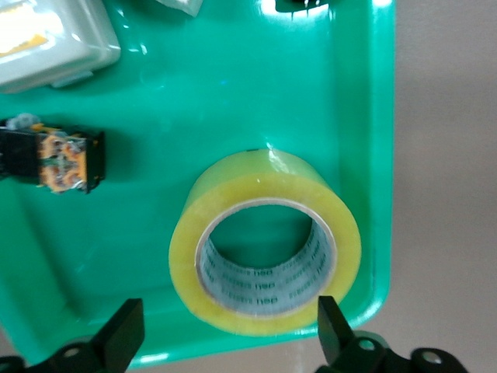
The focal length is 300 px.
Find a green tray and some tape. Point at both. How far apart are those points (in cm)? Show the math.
Green tray: at (241, 77), depth ≈ 17.7 cm
Tape: at (241, 299), depth ≈ 20.1 cm
Difference across the image ≈ 14.0 cm
Depth difference = 20.1 - 17.7 = 2.4 cm
Distance = sqrt(difference across the image^2 + depth difference^2) = sqrt(14.0^2 + 2.4^2) = 14.2 cm
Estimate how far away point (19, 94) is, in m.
0.168
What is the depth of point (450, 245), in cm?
23.8
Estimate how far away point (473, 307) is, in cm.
26.6
